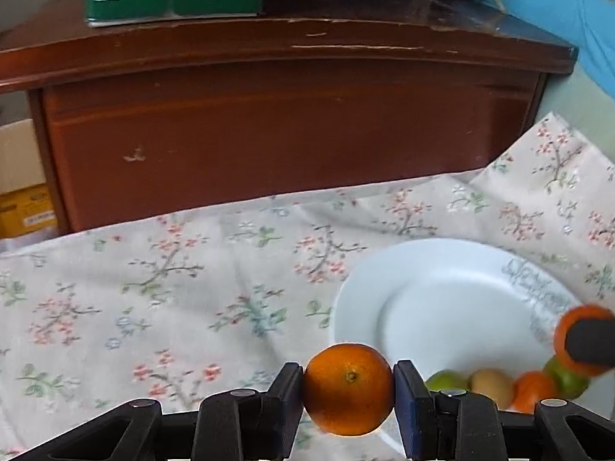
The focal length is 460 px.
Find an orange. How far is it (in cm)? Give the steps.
Location: (349, 394)
Edges: (348, 343), (348, 435)
Size in pixels = 435 - 343 = 92 px
Real size ≈ 3.0 cm
Distance from the camera = focal length × real size / size in pixels = 460 × 3.0 / 92 = 15.0 cm
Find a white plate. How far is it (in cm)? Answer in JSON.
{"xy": [455, 304], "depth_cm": 33.7}
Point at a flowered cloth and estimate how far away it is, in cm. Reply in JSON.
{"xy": [184, 307], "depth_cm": 30.0}
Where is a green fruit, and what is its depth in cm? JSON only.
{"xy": [442, 377], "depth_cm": 25.6}
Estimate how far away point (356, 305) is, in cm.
30.9
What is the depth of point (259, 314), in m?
0.309
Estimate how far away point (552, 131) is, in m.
0.389
